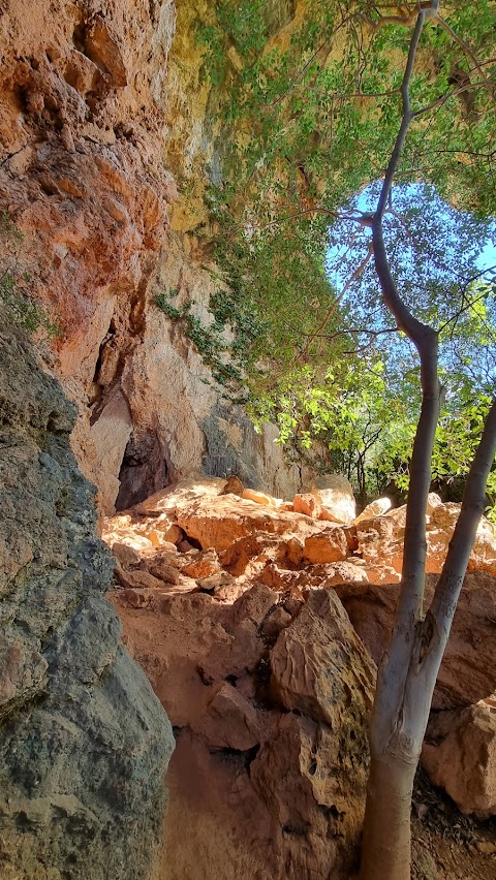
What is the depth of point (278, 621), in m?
3.965
